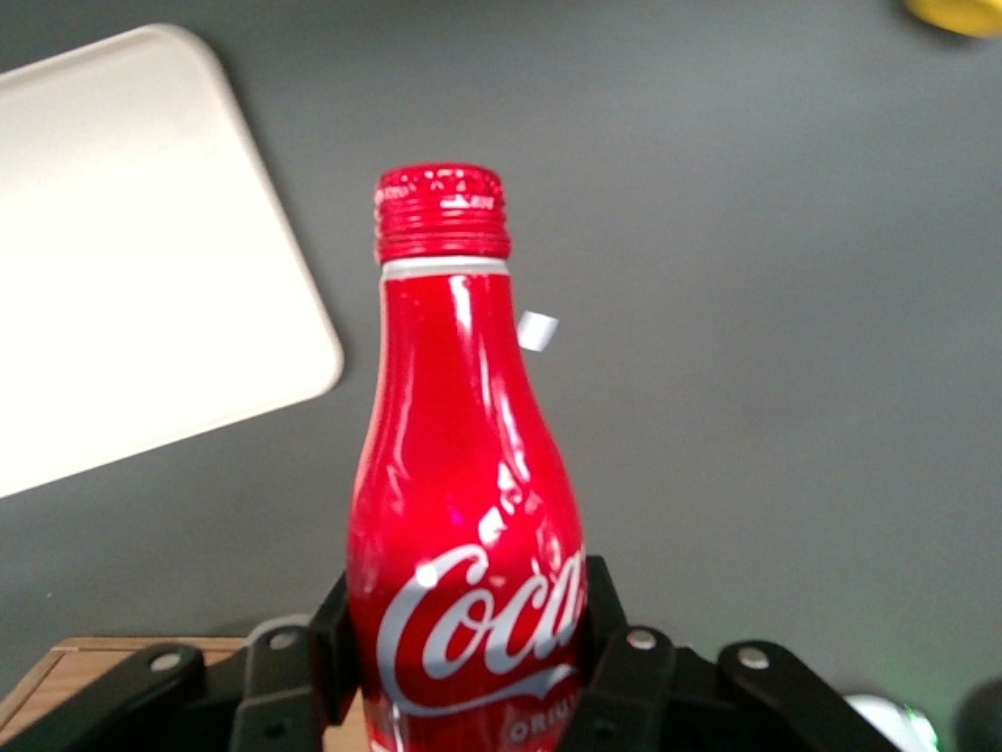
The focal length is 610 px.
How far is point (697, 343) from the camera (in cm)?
49.3
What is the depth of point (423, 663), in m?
0.108
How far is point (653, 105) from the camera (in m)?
0.429
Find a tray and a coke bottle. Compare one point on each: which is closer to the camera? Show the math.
Tray: at (141, 267), depth ≈ 43.8 cm
Coke bottle: at (464, 517), depth ≈ 10.7 cm
Comparison: 10.7 < 43.8
Answer: coke bottle
